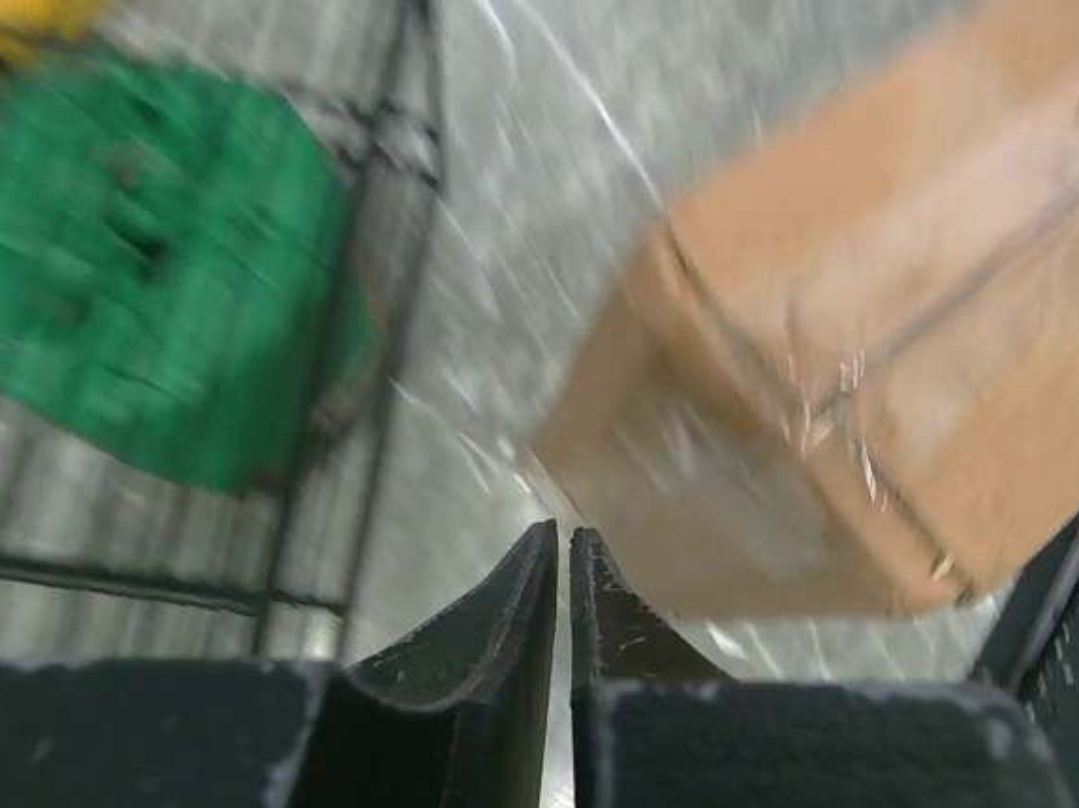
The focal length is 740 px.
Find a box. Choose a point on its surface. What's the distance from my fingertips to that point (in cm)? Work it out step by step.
Where the fingertips would meet: pixel (564, 543), depth ~ 14.9 cm
Box: pixel (882, 352), depth ~ 14.4 cm
Forward = object depth - fingertip depth = 14.4 - 14.9 = -0.5 cm
Right of the fingertips ~ 6.2 cm
Down from the fingertips ~ -3.8 cm
Total distance = sqrt(forward**2 + right**2 + down**2) = sqrt((-0.5)**2 + 6.2**2 + (-3.8)**2) = 7.3 cm
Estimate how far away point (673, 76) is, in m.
0.418
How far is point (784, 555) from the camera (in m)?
0.169
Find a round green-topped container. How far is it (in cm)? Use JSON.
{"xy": [172, 205], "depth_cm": 21.6}
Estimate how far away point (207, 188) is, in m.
0.220
